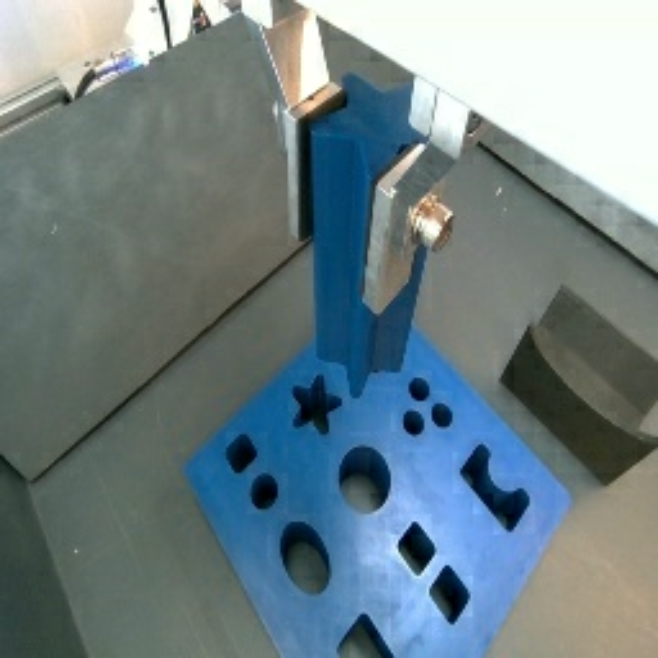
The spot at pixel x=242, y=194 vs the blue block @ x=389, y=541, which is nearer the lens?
blue block @ x=389, y=541
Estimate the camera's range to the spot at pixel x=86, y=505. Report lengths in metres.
0.374
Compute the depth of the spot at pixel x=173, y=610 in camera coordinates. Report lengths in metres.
0.336
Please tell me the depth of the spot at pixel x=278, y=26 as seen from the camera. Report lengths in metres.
0.122
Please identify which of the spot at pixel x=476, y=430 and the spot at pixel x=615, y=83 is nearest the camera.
spot at pixel x=615, y=83
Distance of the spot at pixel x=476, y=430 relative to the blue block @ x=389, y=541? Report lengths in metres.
0.108
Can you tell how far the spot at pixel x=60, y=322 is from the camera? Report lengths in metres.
0.379
